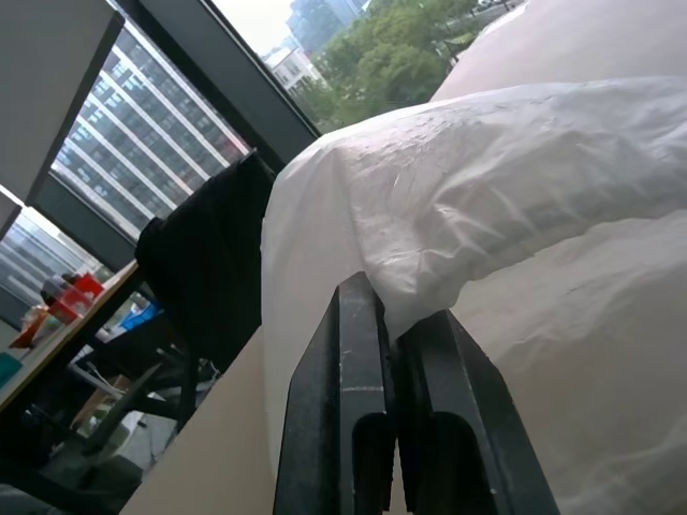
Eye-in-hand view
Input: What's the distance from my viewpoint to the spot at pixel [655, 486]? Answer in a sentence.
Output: Measured from the camera, the spot at pixel [655, 486] is 80 millimetres away.
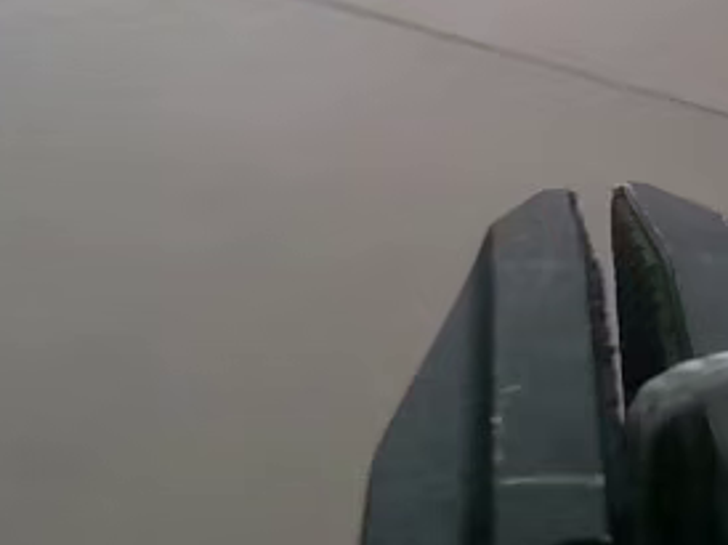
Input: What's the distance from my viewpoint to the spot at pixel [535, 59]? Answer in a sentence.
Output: Measured from the camera, the spot at pixel [535, 59] is 207 millimetres away.
